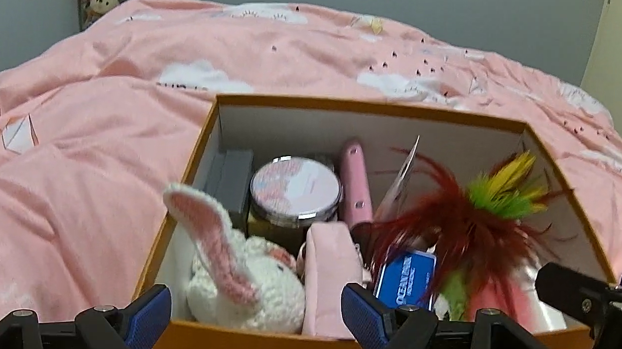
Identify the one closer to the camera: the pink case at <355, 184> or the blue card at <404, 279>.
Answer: The blue card.
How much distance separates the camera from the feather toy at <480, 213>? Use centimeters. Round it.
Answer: 25 cm.
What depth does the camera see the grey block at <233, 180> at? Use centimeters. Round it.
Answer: 29 cm.
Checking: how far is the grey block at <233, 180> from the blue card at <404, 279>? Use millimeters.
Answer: 148 mm.
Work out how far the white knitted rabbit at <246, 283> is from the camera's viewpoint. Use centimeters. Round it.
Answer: 18 cm.
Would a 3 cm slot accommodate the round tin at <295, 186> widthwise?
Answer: No.
